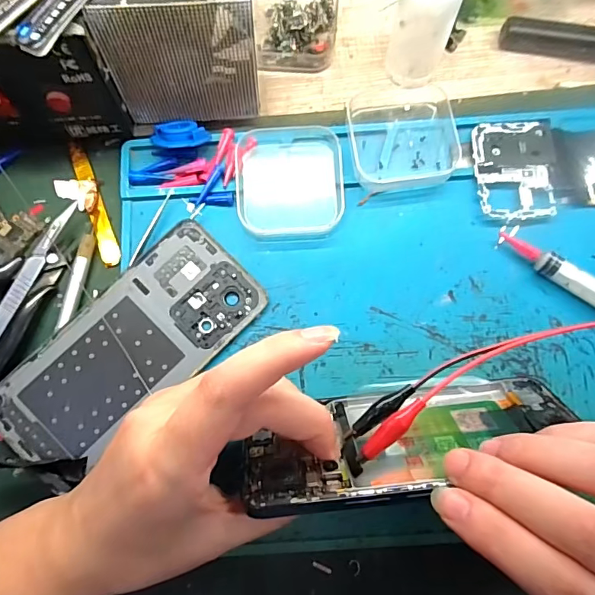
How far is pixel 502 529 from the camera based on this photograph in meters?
0.16

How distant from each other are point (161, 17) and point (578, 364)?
11.18 inches

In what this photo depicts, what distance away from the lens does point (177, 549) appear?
184 mm

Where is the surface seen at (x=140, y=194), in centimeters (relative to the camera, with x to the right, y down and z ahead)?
(-9.7, -6.3, 28.8)

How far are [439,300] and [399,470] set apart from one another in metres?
0.11

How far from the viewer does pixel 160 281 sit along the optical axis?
0.27m

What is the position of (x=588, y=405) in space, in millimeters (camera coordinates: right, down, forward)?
(160, 60, 254)

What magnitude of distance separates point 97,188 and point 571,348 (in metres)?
0.30

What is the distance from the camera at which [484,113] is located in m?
0.30

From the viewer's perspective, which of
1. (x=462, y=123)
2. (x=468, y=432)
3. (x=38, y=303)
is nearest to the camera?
(x=468, y=432)

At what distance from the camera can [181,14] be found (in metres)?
0.23

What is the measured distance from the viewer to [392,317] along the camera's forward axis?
0.27 metres

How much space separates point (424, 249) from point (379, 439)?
0.423 ft

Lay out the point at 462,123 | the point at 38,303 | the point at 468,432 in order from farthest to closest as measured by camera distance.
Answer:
the point at 462,123 > the point at 38,303 > the point at 468,432

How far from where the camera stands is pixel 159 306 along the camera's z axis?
0.866 feet

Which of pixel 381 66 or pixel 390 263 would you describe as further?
pixel 381 66

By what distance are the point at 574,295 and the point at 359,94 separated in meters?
0.18

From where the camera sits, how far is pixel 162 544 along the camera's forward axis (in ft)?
0.59

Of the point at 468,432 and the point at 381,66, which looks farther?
the point at 381,66

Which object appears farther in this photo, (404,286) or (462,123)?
(462,123)

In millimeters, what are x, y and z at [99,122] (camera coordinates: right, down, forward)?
(-119, -105, 281)

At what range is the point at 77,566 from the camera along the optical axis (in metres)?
0.18

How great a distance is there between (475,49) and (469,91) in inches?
1.42
